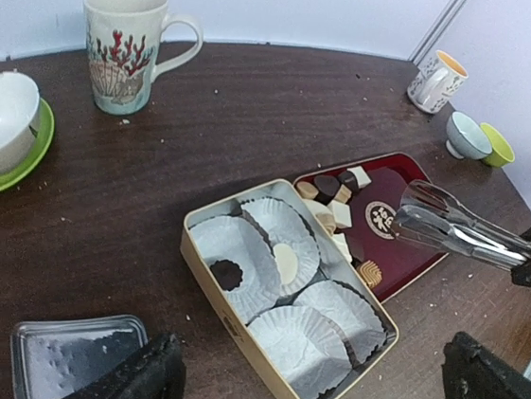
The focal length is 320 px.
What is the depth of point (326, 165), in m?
0.423
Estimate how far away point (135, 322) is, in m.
0.219
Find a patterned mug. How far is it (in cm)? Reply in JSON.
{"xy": [118, 59], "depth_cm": 26.5}
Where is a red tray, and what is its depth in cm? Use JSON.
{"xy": [402, 261], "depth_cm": 37.8}
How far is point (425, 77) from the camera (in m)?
0.608
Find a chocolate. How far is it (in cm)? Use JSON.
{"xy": [225, 270], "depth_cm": 26.3}
